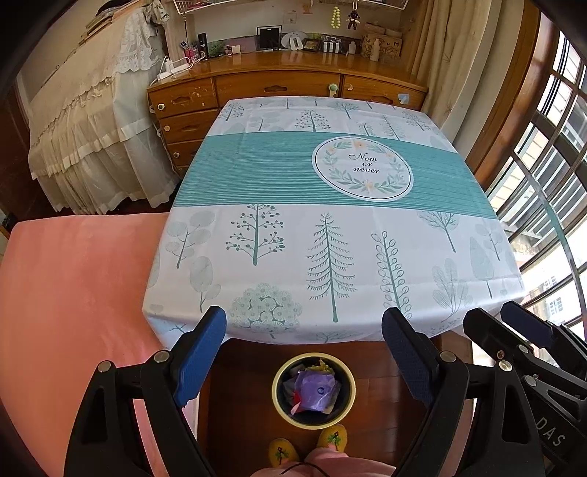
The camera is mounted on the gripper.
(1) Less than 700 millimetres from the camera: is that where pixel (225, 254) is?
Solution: yes
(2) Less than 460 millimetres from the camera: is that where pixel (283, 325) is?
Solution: yes
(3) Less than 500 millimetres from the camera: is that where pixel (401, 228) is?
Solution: yes
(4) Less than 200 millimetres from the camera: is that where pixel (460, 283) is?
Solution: no
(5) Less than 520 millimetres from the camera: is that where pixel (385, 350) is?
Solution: no
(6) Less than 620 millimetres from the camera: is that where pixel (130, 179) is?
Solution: no
